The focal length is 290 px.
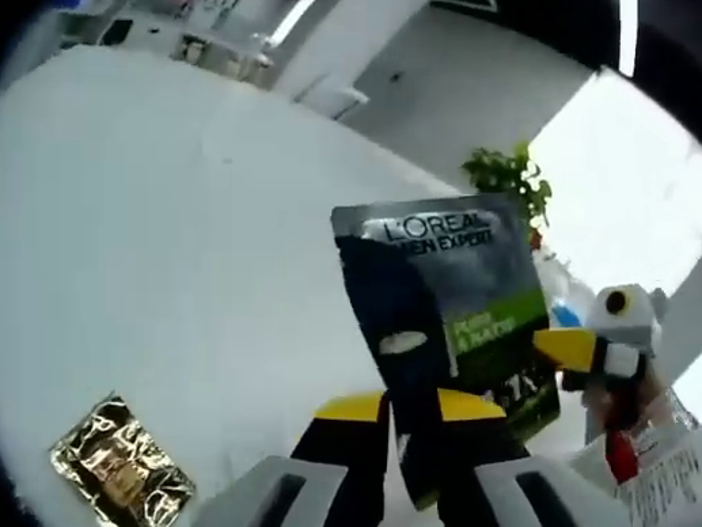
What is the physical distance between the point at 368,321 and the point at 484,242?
75mm

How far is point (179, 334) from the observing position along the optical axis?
15.2 cm

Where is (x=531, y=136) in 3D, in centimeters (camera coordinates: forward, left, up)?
(185.7, -144.0, 107.4)

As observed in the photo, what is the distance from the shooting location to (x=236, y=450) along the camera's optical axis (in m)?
0.121

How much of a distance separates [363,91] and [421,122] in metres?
0.896

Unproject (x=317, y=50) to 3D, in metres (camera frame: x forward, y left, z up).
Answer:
(1.949, 0.373, 1.788)

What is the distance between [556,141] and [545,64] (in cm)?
82.3

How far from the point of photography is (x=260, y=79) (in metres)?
2.220

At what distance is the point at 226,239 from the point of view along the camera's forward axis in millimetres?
237

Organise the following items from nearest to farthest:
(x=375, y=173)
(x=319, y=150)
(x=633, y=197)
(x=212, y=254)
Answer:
(x=212, y=254), (x=319, y=150), (x=375, y=173), (x=633, y=197)

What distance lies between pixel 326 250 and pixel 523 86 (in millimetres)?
2632

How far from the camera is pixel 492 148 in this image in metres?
2.087

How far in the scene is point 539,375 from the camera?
0.134 meters

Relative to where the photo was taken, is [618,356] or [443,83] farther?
[443,83]

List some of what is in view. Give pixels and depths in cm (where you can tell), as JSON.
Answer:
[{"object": "sachet", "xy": [447, 314], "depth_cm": 12.8}, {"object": "gold foil packet", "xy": [121, 474]}, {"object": "white desk", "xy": [141, 246]}]

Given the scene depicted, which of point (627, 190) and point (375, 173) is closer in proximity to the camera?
point (375, 173)

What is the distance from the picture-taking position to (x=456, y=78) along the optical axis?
220.8 cm

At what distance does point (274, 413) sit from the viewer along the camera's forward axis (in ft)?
0.495
